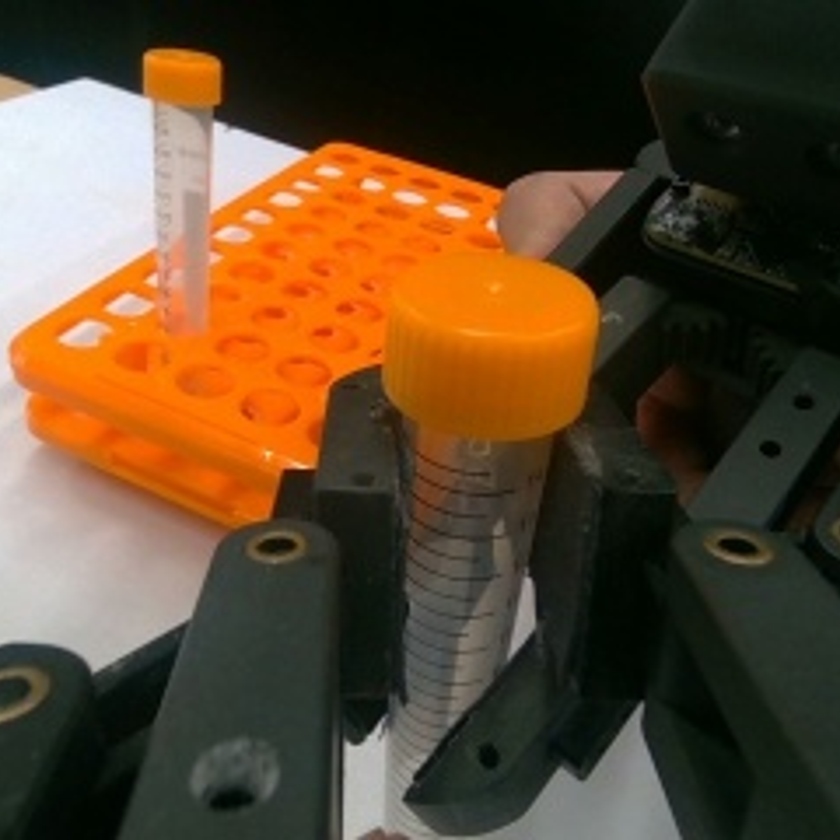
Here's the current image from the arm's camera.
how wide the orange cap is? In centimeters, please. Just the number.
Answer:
2.2
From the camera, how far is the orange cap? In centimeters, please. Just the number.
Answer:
7.7
